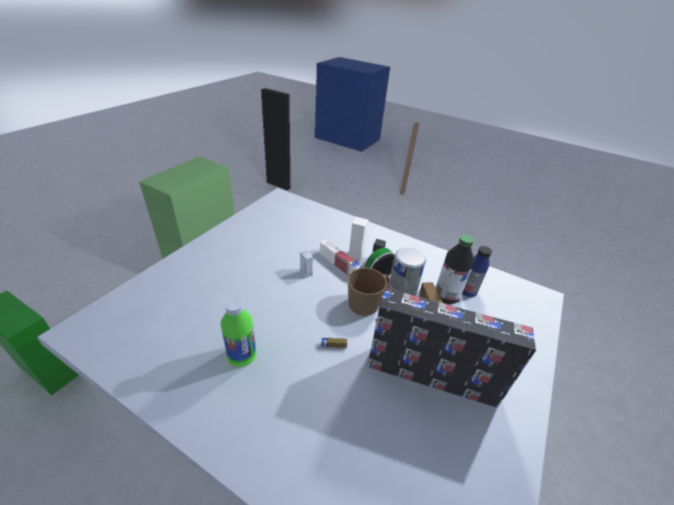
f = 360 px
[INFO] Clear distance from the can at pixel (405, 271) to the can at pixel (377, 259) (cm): 1.2 centimetres
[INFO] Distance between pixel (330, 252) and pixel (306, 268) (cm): 9.2 centimetres
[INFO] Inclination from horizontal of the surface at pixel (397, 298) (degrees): 0 deg
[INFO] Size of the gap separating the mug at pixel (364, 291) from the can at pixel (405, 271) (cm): 1.3 centimetres
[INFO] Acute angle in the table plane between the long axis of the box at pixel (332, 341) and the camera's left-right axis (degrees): 0 deg
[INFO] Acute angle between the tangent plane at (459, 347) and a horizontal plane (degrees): 90 deg
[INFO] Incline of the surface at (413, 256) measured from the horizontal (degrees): 0 deg
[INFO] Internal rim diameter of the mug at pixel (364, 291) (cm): 8.5 centimetres
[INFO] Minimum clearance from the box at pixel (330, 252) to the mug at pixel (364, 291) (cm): 4.1 centimetres
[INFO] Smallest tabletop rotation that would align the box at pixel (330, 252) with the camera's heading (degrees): 45 deg
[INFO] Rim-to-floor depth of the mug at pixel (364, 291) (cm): 7.7 centimetres
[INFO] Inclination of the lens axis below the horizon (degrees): 39 deg
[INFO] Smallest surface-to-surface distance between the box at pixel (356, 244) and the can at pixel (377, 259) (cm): 5.7 centimetres
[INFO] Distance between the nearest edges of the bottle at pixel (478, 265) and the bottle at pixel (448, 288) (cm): 1.0 centimetres
